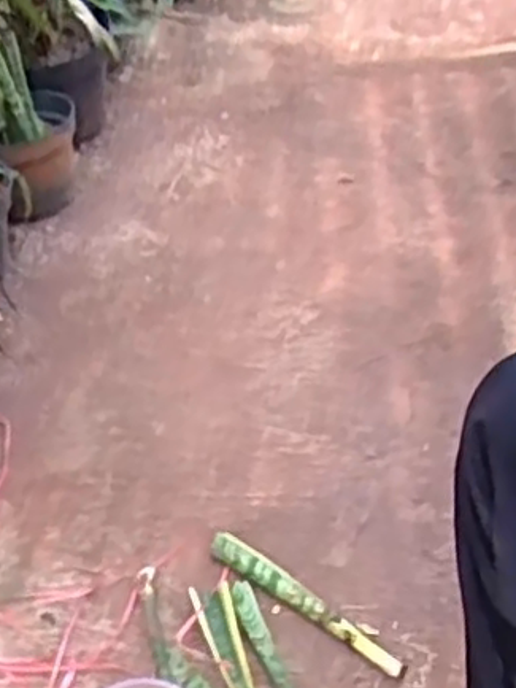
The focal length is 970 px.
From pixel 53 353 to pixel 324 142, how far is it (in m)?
0.589

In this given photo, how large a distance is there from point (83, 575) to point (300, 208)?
2.244 ft

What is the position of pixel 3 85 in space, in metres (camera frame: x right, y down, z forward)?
(-0.315, -0.317, 1.266)

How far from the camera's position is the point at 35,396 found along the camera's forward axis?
113.6 cm

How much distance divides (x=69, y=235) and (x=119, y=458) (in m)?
0.418

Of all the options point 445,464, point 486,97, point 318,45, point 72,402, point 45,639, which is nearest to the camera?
point 45,639

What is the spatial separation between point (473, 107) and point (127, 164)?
22.10 inches

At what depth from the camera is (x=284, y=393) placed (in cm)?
110.3

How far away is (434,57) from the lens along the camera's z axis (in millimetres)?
1722

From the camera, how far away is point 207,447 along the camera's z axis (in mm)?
1061

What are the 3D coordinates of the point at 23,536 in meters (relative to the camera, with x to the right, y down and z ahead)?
(-0.239, 0.197, 0.983)

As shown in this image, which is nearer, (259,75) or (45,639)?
(45,639)

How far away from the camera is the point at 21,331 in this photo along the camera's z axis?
1180mm

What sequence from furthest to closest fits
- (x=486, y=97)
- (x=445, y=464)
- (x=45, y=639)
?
(x=486, y=97), (x=445, y=464), (x=45, y=639)

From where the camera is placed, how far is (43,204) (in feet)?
4.459

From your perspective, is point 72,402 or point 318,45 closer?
point 72,402

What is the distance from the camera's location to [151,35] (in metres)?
1.736

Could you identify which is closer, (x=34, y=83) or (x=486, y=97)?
(x=34, y=83)

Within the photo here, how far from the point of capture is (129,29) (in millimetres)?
1666

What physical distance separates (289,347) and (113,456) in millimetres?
254

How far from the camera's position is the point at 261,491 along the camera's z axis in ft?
3.296

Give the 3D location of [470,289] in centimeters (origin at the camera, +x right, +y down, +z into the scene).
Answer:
(27.0, -6.7, 123.3)

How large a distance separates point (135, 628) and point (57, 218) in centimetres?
67.3
